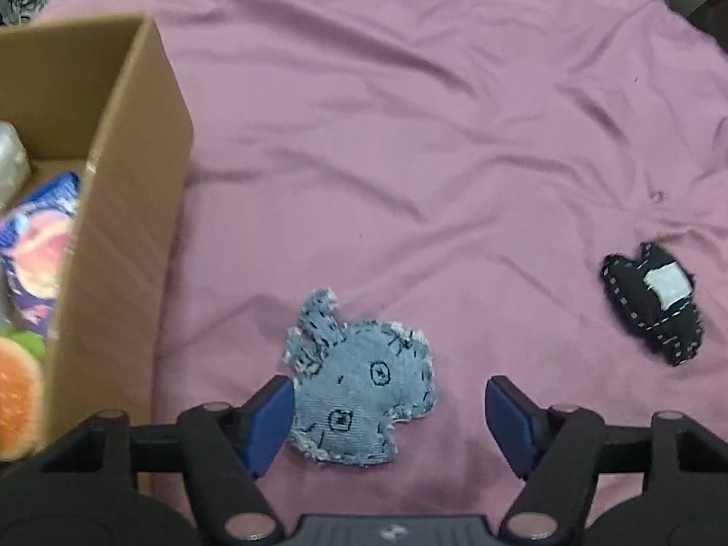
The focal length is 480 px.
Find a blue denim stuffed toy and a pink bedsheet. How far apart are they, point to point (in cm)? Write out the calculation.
Blue denim stuffed toy: at (363, 375), depth: about 18.3 cm
Pink bedsheet: at (435, 107), depth: about 27.2 cm
Offset across the image: about 14.1 cm
Depth offset = 27.2 - 18.3 = 8.9 cm
Total distance = sqrt(offset across the image^2 + depth offset^2) = sqrt(14.1^2 + 8.9^2) = 16.7 cm
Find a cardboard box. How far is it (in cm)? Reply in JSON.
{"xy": [90, 94], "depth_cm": 17.3}
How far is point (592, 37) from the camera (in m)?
0.346
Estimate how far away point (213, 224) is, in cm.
21.7
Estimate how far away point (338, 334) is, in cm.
19.7
